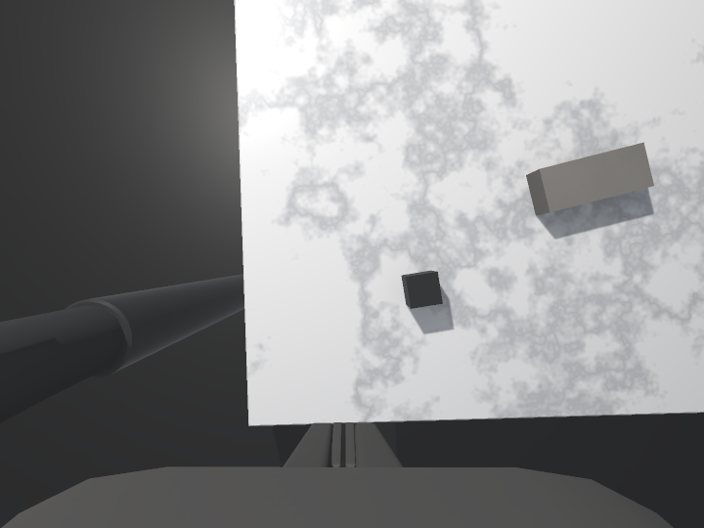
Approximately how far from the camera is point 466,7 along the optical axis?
422 mm

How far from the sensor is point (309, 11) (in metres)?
0.421

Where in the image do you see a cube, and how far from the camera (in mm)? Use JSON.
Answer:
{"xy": [421, 289], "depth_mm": 393}

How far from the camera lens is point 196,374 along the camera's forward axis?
1110 mm

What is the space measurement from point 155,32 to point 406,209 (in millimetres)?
1120

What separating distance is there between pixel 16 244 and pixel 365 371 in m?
1.241

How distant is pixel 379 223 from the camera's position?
1.398ft

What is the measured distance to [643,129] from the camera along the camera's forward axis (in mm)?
425

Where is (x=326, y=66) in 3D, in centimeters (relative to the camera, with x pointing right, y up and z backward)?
(-3.0, 22.9, -42.2)

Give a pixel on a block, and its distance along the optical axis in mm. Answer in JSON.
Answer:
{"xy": [590, 179], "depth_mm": 396}

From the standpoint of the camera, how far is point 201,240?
110.2 cm

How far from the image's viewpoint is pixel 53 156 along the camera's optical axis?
3.592ft

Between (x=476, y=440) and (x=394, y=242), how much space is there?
0.953 metres

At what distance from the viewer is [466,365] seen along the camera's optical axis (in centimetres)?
43.0

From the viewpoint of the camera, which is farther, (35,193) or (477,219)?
(35,193)

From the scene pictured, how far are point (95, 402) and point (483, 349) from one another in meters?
1.201

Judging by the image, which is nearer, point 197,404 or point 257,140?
point 257,140

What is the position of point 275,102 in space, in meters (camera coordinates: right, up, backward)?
(-0.089, 0.188, -0.423)

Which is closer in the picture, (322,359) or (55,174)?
(322,359)
